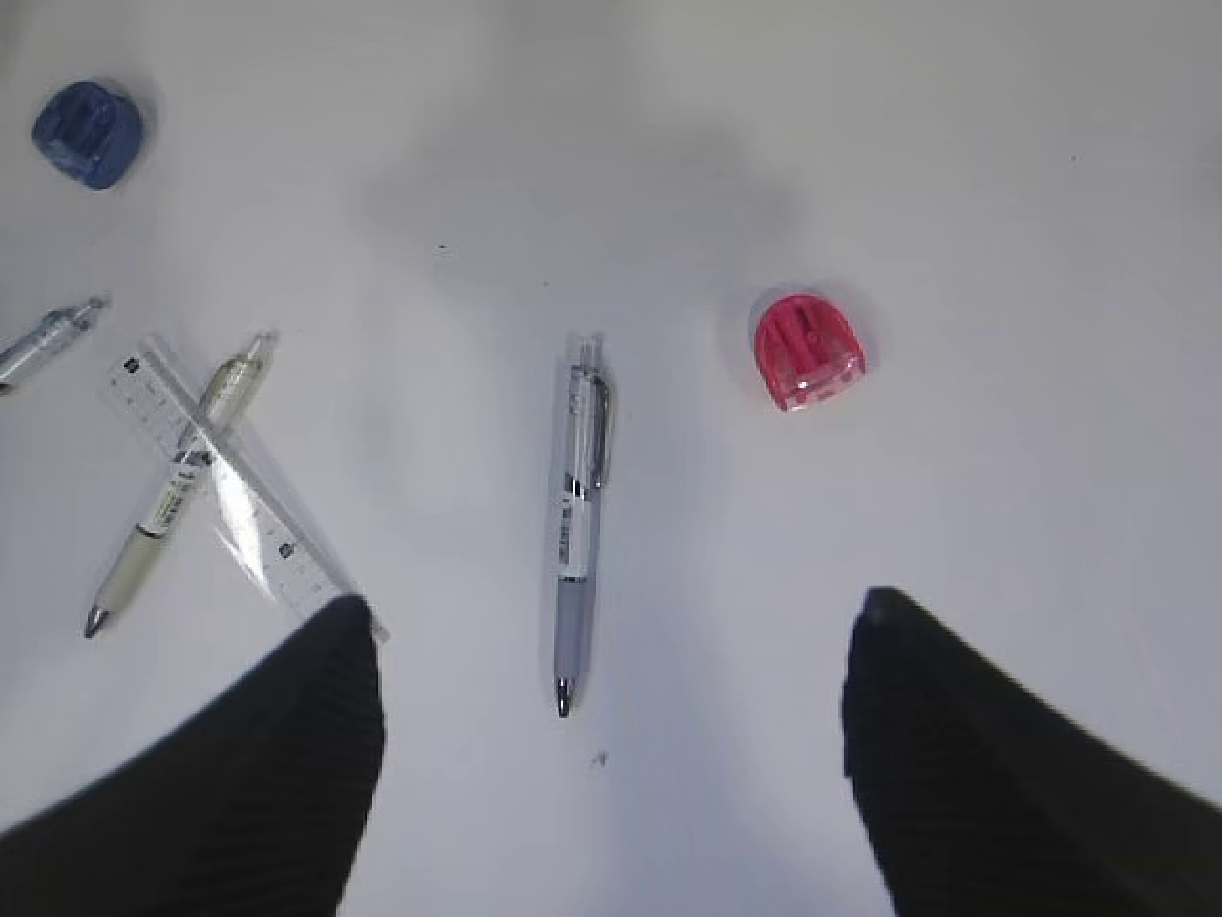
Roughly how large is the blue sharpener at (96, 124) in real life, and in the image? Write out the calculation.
Real span ≈ 4.2 cm
Endpoints: (61, 171), (120, 93)
Span in pixels = √((120 - 61)² + (171 - 93)²) = 98 px
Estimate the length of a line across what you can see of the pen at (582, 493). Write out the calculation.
Real span ≈ 14.9 cm
Endpoints: (569, 712), (592, 338)
Span in pixels = √((592 - 569)² + (712 - 338)²) = 375 px
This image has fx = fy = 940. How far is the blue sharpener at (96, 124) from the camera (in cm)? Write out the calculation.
Depth = focal length × real span / span in pixels = 940 × 4.2 / 98 = 40.3 cm
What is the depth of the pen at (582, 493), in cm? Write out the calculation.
Depth = focal length × real span / span in pixels = 940 × 14.9 / 375 = 37.3 cm
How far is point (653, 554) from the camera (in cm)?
37.4
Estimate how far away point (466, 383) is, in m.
0.387
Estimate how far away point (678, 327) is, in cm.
37.3
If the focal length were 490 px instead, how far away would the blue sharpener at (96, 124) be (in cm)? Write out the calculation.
Depth = focal length × real span / span in pixels = 490 × 4.2 / 98 = 21.0 cm
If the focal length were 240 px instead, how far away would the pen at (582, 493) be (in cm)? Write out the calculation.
Depth = focal length × real span / span in pixels = 240 × 14.9 / 375 = 9.5 cm
